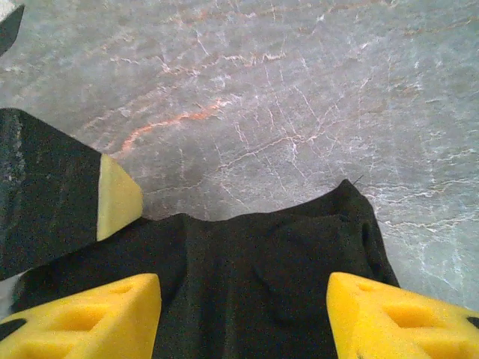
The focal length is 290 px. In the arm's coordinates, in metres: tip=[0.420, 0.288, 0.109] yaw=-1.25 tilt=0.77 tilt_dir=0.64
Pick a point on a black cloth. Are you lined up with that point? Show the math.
Black cloth: at (243, 278)
Going straight down, the gripper lands at: (277, 276)
Gap right in the picture ≈ -0.017 m
Gap up in the picture ≈ -0.001 m
Picture right, in the arm's axes = (cos(yaw), sin(yaw)) = (cos(-1.25), sin(-1.25)) = (0.315, -0.949)
Picture up, in the arm's axes = (-sin(yaw), cos(yaw)) = (0.949, 0.315)
Move = gap right * picture right + gap up * picture up = -0.017 * (0.315, -0.949) + (-0.001) * (0.949, 0.315) = (-0.006, 0.016) m
Target = tip + move = (0.420, 0.288) + (-0.006, 0.016) = (0.414, 0.304) m
Distance to move = sqrt((-0.006)^2 + 0.016^2) = 0.017 m
Lined up (within 0.02 m)? 0.017 < 0.02, so yes
